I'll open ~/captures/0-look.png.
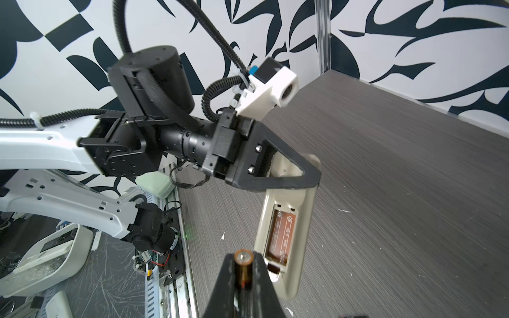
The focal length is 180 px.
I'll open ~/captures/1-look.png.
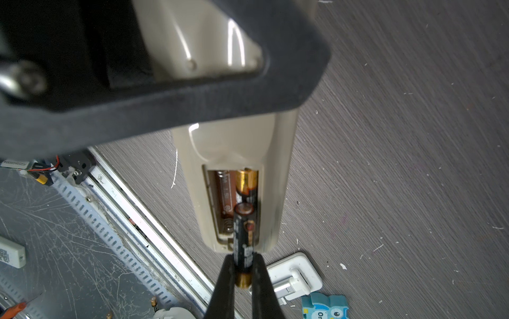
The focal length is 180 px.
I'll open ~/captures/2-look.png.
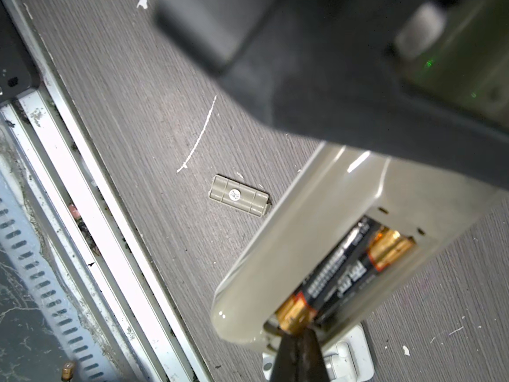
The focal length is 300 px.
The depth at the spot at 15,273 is 0.349 m.
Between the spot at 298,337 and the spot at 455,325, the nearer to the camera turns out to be the spot at 298,337.
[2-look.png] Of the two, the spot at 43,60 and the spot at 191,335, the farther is the spot at 191,335.
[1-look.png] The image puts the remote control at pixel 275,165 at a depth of 0.071 m.
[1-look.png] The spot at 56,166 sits 0.304 m from the camera.
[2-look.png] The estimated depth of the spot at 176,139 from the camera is 0.295 m.
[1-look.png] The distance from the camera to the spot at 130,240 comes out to 0.342 m.
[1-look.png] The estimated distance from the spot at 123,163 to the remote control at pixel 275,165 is 0.318 m.
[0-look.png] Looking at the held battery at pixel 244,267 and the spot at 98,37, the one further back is the spot at 98,37.
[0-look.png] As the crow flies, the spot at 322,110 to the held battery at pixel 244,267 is 0.606 m.
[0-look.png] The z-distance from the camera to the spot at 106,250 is 0.583 m.
